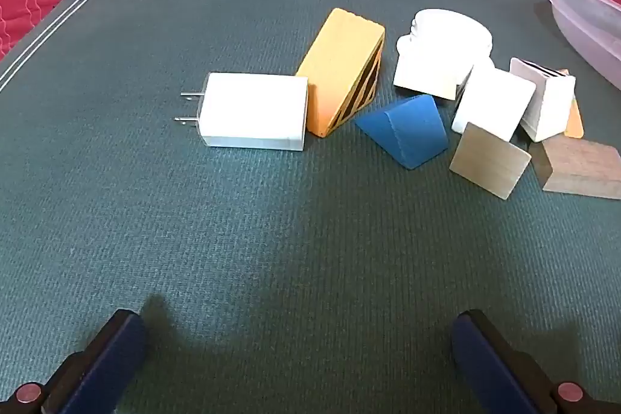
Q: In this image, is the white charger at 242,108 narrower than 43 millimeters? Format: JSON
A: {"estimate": true}
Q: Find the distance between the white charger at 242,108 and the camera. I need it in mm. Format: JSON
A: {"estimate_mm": 139}
